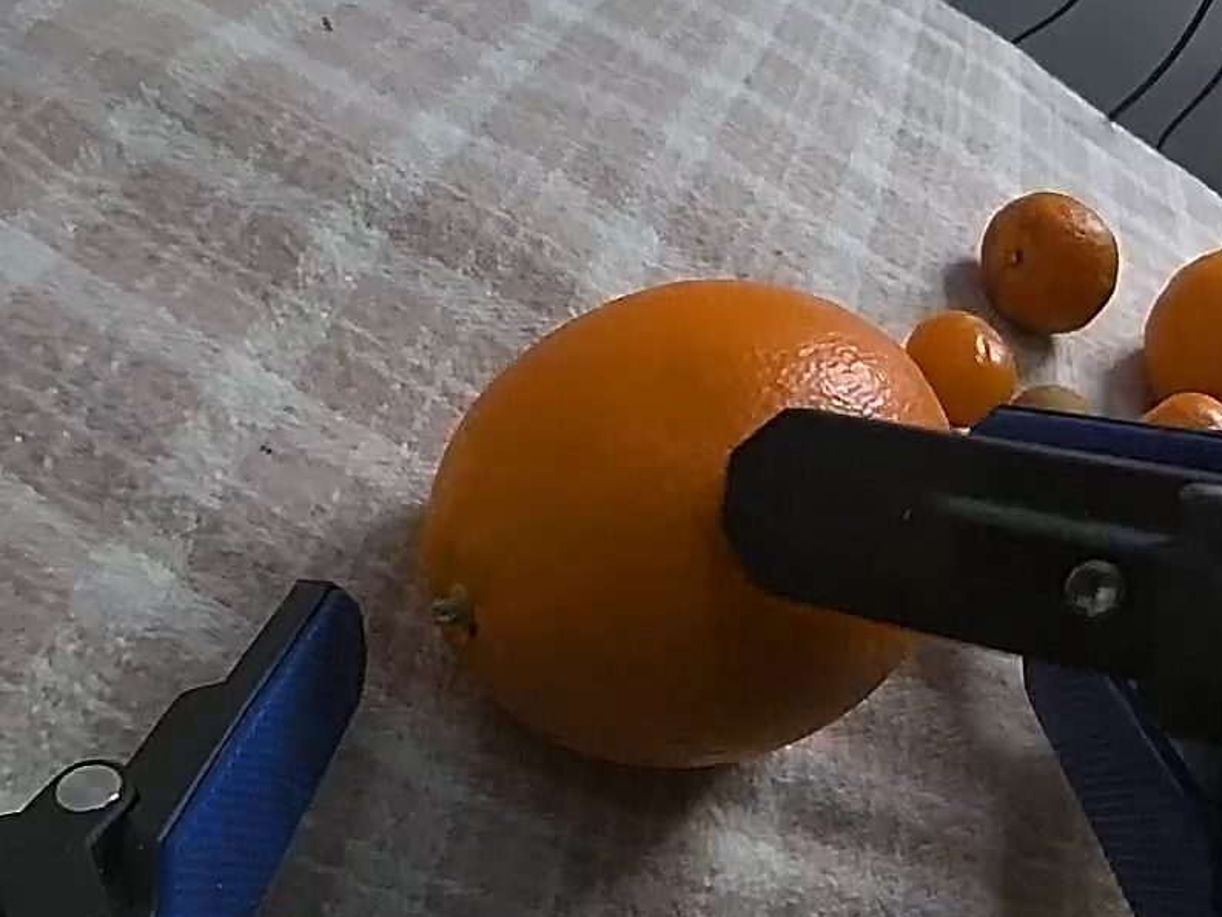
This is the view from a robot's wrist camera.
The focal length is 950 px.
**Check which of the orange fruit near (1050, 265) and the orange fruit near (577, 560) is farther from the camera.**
the orange fruit near (1050, 265)

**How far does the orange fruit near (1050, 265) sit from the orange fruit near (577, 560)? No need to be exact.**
179 mm

